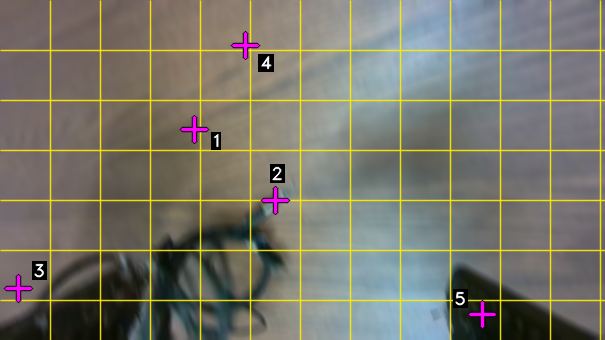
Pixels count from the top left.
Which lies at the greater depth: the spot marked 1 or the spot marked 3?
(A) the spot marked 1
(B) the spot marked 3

(B)

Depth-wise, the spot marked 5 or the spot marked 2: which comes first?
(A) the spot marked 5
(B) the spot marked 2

(A)

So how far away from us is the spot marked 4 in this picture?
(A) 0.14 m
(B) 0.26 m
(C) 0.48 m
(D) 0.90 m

(B)

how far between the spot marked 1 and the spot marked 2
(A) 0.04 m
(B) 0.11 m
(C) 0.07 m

(B)

